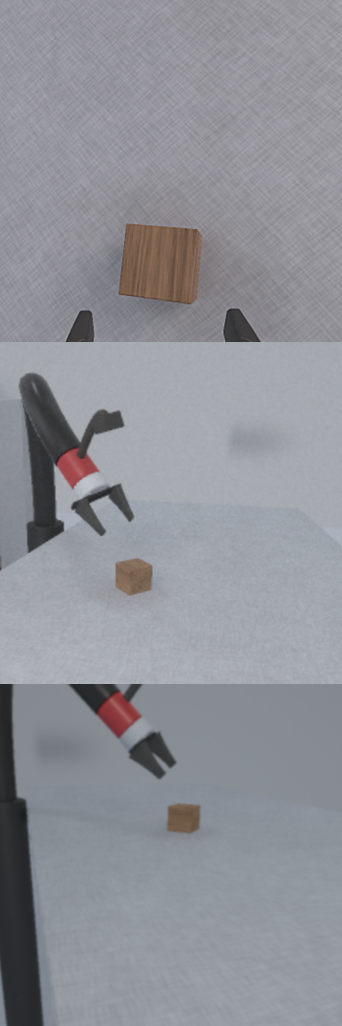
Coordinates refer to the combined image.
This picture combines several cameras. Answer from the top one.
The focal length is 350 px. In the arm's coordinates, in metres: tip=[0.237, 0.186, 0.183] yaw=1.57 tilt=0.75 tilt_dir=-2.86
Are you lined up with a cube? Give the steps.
Cube: at (161, 263)
Where the gripper would land if it went straight down: (187, 301)
Offset right in the picture ≈ -0.009 m
Offset up in the picture ≈ 0.025 m
Picture right, in the arm's axes = (cos(yaw), sin(yaw)) = (cos(1.57), sin(1.57)) = (0.001, 1.000)
Picture up, in the arm's axes = (-sin(yaw), cos(yaw)) = (-1.000, 0.001)
Move = offset right · picture right + offset up · picture up = -0.009 · (0.001, 1.000) + 0.025 · (-1.000, 0.001) = (-0.025, -0.009) m
Target = tip + move = (0.237, 0.186) + (-0.025, -0.009) = (0.212, 0.177) m
Distance to move = √((-0.025)² + (-0.009)²) = 0.027 m
Lined up (within 0.02 m)? 0.027 ≥ 0.02, so no
